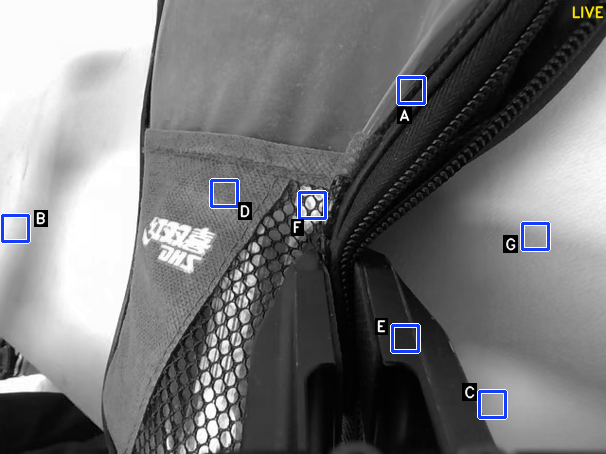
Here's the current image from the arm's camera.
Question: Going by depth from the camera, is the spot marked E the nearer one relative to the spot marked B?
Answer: yes

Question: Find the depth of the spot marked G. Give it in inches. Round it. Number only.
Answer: 3

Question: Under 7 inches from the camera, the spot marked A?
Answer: yes

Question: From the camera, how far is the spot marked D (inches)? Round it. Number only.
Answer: 5

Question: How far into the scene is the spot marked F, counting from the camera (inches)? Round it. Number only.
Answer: 4

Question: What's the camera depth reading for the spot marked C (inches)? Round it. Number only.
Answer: 3

